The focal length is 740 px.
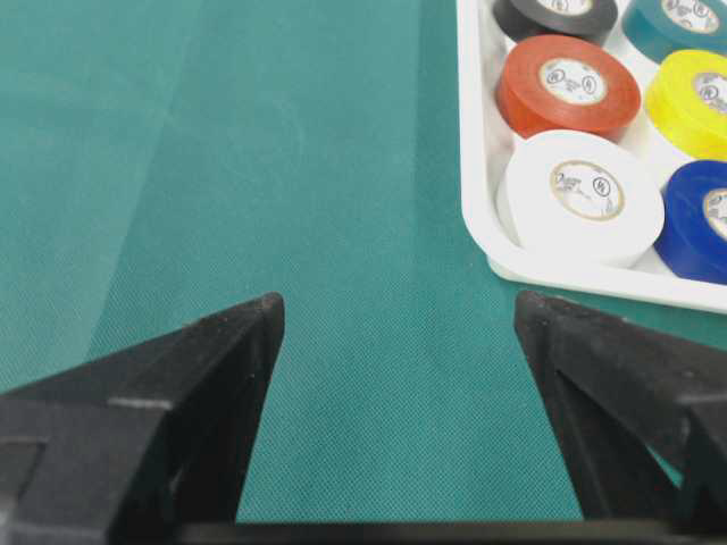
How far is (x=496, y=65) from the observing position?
410mm

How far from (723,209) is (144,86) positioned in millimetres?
285

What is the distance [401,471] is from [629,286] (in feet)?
0.382

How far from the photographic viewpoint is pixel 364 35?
0.410 meters

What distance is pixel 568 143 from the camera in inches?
14.03

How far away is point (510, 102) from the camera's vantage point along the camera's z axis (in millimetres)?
376

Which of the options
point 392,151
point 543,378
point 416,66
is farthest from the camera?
point 416,66

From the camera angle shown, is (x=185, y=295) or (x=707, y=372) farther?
(x=185, y=295)

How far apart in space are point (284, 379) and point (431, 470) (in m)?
0.066

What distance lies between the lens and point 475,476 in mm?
279

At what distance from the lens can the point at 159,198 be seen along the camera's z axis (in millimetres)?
324

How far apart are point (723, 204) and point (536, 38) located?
13.1 cm

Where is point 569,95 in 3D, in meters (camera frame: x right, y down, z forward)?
(0.108, -0.096, 0.378)

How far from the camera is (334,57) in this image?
1.299ft

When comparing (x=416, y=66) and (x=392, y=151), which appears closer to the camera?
(x=392, y=151)

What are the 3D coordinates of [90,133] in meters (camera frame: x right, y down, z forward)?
(-0.123, -0.069, 0.338)

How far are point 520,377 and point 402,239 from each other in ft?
0.266

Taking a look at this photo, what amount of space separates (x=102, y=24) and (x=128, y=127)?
7.4cm

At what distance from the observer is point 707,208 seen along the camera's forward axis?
350mm

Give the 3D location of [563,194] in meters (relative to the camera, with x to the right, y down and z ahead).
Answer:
(0.095, -0.041, 0.340)

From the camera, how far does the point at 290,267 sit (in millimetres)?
316

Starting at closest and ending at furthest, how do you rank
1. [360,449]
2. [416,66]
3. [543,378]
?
[543,378] → [360,449] → [416,66]

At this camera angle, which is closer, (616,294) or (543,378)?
(543,378)
